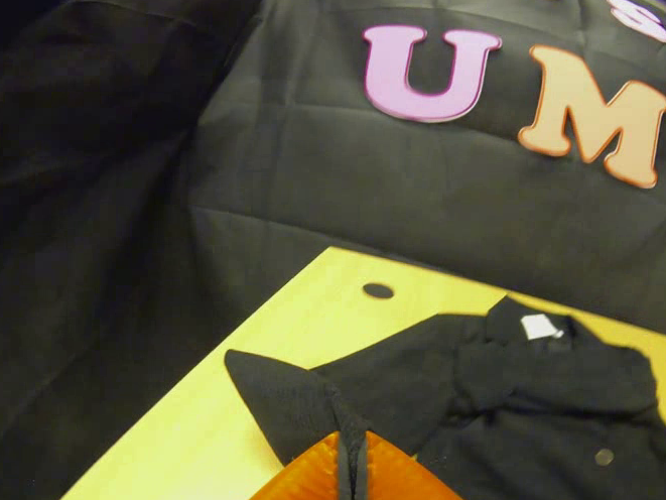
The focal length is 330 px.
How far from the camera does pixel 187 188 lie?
72.5 centimetres

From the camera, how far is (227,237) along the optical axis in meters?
0.838

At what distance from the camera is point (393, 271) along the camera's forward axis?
0.542 metres

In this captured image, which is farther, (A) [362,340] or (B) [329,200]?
(B) [329,200]

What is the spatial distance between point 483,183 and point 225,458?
64.0 centimetres

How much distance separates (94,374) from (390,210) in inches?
27.91

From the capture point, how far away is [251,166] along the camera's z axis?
76.3cm

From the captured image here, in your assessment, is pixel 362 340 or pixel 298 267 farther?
pixel 298 267

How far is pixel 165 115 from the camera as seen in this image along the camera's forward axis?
556 mm

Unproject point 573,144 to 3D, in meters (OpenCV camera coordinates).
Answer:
(0.455, -0.261, 0.464)

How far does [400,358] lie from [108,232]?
1.808 feet

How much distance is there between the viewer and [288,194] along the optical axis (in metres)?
0.750

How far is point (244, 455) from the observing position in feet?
0.612

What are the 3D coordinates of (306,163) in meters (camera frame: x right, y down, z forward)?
(-0.062, -0.229, 0.720)

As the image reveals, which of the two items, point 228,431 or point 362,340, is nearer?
point 228,431

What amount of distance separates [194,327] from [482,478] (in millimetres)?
813

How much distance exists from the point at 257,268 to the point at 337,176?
35.0 cm

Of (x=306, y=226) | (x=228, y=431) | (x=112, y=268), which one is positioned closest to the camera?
(x=228, y=431)

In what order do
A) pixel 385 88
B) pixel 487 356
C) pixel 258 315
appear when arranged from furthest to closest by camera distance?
pixel 385 88
pixel 258 315
pixel 487 356

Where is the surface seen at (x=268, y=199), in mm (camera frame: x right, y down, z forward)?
(-159, -145, 770)

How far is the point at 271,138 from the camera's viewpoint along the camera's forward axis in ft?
2.416

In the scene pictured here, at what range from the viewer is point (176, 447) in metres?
0.182

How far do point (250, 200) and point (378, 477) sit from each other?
0.770 meters
